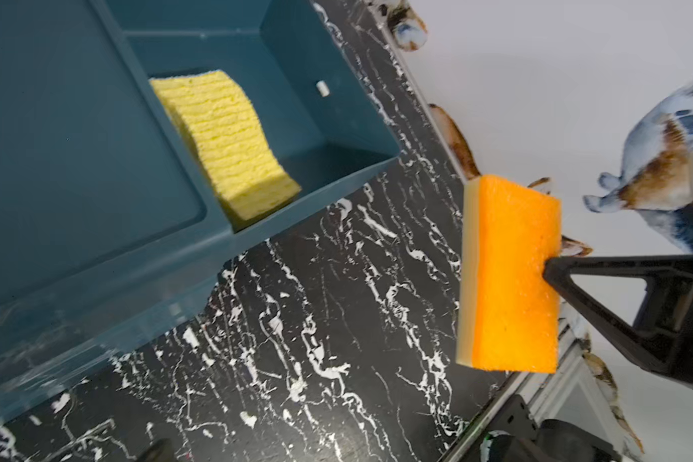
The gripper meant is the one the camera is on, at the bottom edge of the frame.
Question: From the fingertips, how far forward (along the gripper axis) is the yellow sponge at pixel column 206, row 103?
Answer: In the gripper's forward direction, the gap from the tips to the yellow sponge at pixel column 206, row 103 measures 8 inches.

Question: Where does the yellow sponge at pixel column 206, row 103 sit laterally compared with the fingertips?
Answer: To be in line with the yellow sponge at pixel column 206, row 103, the fingertips should slide 4 inches left.

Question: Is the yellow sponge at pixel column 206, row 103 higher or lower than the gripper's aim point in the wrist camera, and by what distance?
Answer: To bring the jaws onto the yellow sponge at pixel column 206, row 103 vertically in the wrist view, the gripper should travel 3 inches up.

